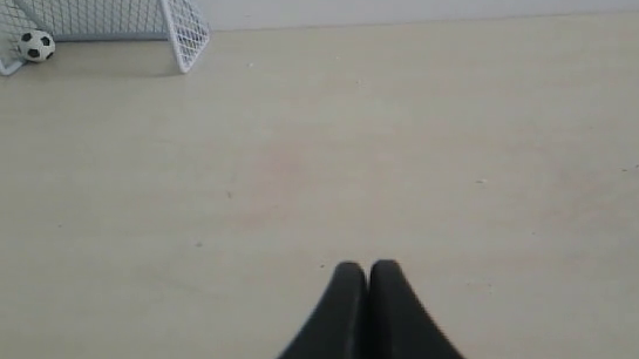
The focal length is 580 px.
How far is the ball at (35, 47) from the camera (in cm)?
59.8
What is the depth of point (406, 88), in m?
0.542
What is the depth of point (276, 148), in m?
0.475
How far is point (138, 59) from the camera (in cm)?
62.5
